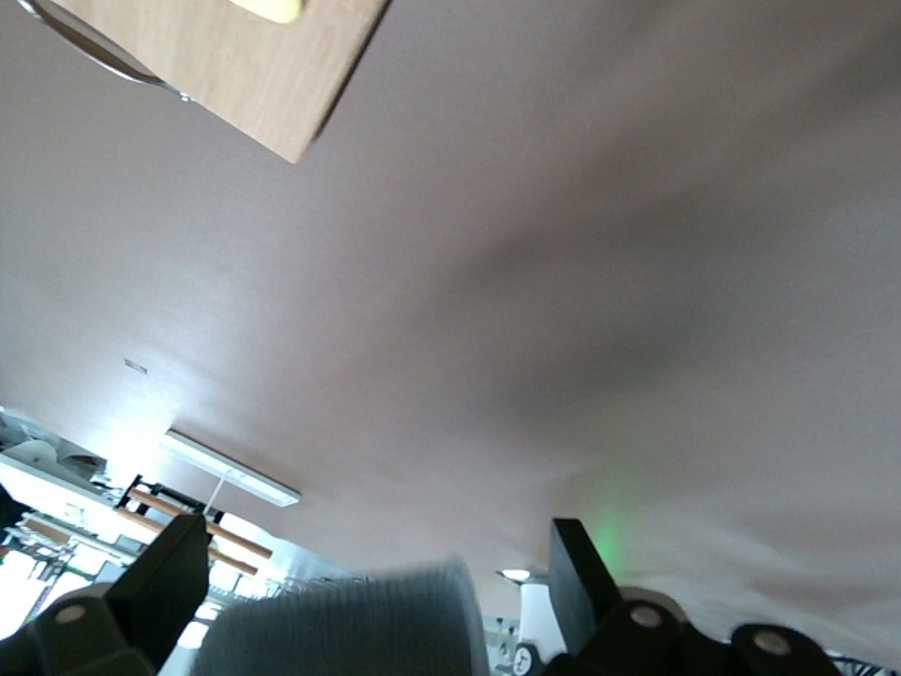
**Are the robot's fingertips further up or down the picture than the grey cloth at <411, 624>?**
up

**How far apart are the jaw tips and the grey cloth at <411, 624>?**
around 1.1 in

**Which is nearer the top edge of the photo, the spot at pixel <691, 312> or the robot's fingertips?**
the spot at pixel <691, 312>

